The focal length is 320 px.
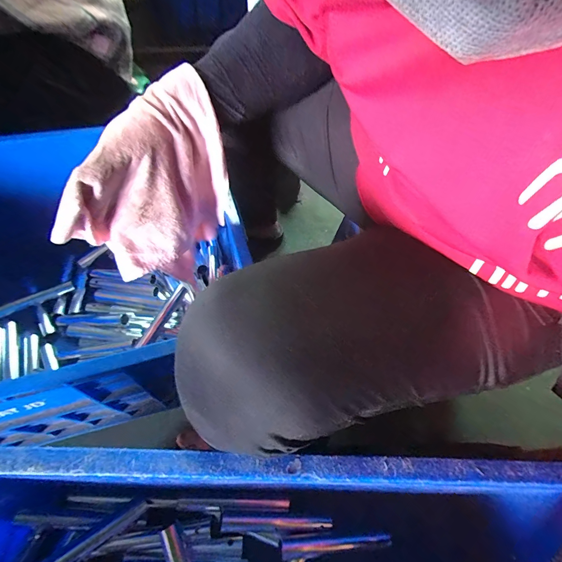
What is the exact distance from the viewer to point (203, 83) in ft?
1.111

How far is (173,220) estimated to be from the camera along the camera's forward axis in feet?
1.324

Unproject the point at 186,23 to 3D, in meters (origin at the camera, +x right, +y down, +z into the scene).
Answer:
(-0.353, -0.962, 1.193)

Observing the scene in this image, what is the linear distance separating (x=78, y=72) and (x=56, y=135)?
0.464ft

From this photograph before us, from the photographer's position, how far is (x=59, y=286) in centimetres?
59.2

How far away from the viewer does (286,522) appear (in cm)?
39.4

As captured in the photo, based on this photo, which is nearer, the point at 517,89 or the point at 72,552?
the point at 517,89

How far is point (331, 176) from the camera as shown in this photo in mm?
457

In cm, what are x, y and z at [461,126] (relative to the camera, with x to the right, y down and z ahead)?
(9.2, -7.8, 16.3)

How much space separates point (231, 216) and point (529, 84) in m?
0.373

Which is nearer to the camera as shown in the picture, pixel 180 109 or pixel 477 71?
pixel 477 71

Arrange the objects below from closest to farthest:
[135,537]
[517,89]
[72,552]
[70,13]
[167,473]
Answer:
[517,89] < [167,473] < [72,552] < [135,537] < [70,13]

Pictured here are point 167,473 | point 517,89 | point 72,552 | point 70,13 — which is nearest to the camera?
point 517,89

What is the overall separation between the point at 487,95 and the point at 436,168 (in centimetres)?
3.8

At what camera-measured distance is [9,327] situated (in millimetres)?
566

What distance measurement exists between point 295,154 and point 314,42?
0.154 metres

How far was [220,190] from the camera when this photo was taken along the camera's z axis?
17.03 inches

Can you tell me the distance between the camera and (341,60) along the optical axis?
246 mm

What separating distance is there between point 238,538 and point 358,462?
10.02 inches

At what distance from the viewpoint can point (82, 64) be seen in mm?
596

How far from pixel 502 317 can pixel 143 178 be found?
366 mm

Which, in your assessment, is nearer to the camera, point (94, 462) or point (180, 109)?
point (94, 462)

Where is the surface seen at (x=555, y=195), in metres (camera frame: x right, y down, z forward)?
(0.103, -0.032, 0.121)
